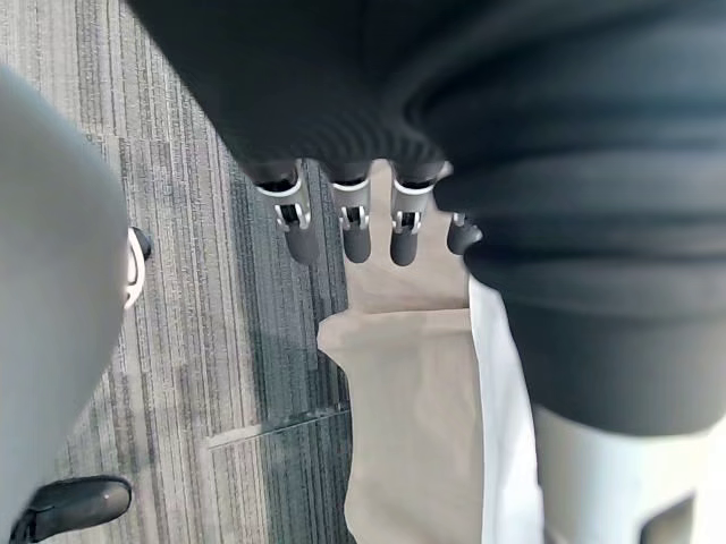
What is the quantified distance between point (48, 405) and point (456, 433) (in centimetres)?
26.9

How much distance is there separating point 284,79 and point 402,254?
11.6 cm

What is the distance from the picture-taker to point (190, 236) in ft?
1.758

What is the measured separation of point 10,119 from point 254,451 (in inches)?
21.58

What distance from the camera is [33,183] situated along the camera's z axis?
14.1 centimetres

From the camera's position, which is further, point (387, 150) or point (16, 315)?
point (16, 315)

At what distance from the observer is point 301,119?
74 millimetres

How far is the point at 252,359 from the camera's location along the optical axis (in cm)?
57.0

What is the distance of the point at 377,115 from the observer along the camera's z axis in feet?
0.229

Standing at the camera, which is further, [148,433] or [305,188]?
[148,433]

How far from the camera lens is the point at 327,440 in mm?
622

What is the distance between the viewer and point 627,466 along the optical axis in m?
0.059

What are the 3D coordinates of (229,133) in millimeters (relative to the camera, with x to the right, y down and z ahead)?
(-34, -36, 82)

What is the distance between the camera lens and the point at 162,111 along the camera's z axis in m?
0.519

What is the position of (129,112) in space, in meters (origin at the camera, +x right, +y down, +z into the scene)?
(-0.352, -0.245, 0.498)

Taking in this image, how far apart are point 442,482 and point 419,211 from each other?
27.5cm

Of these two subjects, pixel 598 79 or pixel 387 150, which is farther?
pixel 387 150

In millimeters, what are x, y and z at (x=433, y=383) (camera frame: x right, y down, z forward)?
(55, 92, 311)

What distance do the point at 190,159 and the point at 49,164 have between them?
42.7 cm

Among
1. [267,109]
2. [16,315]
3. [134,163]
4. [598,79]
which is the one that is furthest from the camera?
[134,163]

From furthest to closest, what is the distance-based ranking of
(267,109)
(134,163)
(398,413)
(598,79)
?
(134,163), (398,413), (267,109), (598,79)

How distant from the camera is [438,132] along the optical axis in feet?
0.210
